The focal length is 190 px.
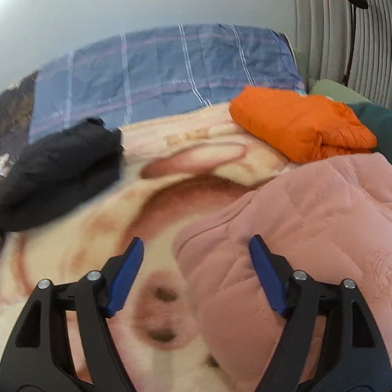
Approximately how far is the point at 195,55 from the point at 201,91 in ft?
0.80

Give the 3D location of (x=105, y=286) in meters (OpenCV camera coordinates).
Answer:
(-0.039, 0.040, 0.067)

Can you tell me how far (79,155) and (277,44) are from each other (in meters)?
1.25

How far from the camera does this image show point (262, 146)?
1.007ft

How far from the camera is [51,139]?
0.21 m

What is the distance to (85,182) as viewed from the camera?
0.23 m

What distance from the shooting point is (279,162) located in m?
0.27

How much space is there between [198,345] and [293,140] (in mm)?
264

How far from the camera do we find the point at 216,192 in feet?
0.75

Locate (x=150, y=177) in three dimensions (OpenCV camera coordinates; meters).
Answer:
(-0.065, -0.027, 0.261)

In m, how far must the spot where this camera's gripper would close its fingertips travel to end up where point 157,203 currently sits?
0.10

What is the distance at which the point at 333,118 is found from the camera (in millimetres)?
214

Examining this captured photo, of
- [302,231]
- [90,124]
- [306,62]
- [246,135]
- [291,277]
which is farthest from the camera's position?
[306,62]

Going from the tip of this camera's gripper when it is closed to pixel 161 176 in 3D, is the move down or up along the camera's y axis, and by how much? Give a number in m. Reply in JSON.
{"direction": "up", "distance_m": 0.059}

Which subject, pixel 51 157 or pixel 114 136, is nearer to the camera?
pixel 51 157

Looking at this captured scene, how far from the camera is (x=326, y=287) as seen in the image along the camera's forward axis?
0.06 m

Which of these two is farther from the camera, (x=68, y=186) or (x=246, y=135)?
(x=246, y=135)

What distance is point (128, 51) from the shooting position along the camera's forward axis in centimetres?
68.2

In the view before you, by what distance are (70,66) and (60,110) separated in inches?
10.70

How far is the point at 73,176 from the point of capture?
226 millimetres

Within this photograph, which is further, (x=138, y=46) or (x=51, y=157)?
(x=138, y=46)

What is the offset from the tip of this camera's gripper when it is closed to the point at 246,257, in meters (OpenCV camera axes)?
(0.032, 0.005, -0.025)

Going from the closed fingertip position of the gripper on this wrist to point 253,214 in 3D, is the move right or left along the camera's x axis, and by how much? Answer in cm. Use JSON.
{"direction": "right", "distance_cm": 4.1}

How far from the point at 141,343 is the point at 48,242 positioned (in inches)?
8.24

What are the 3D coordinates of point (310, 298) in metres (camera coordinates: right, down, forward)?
(0.045, 0.041, 0.055)

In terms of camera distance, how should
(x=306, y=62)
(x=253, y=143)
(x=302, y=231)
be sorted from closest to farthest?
(x=302, y=231) → (x=253, y=143) → (x=306, y=62)

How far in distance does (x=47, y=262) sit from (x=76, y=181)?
0.414ft
